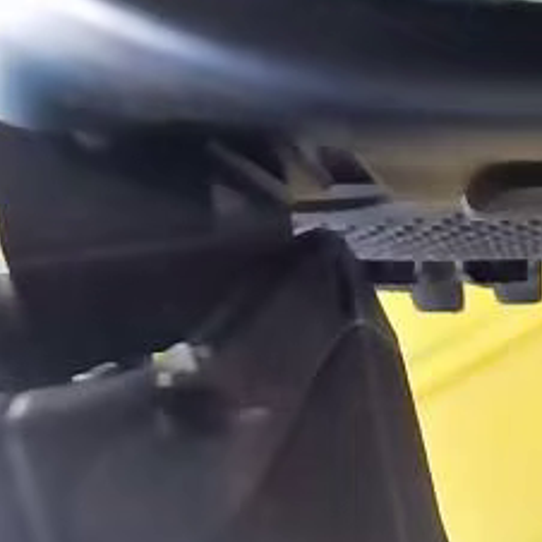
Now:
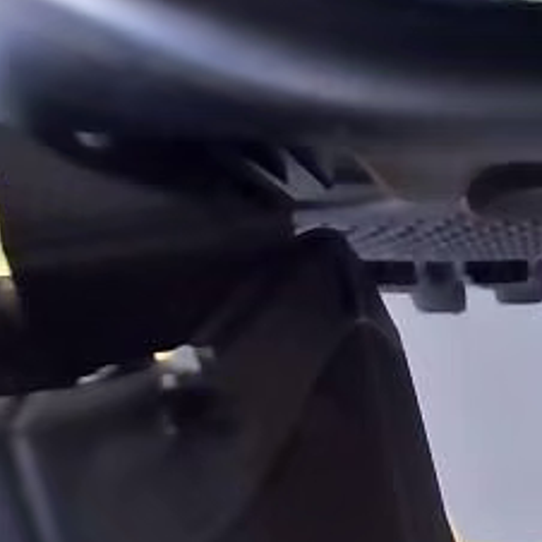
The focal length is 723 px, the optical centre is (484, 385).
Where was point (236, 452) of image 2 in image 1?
on the gripper
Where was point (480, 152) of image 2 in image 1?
on the gripper
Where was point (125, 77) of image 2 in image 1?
on the gripper
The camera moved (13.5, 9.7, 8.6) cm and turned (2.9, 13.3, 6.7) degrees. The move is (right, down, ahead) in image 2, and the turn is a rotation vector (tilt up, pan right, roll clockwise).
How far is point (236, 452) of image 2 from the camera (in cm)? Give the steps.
Same point in image 1: it moves with the camera, so can't triangulate
Depth ~ 5.7 cm
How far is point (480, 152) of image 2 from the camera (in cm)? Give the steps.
Same point in image 1: it moves with the camera, so can't triangulate
Depth ~ 6.0 cm
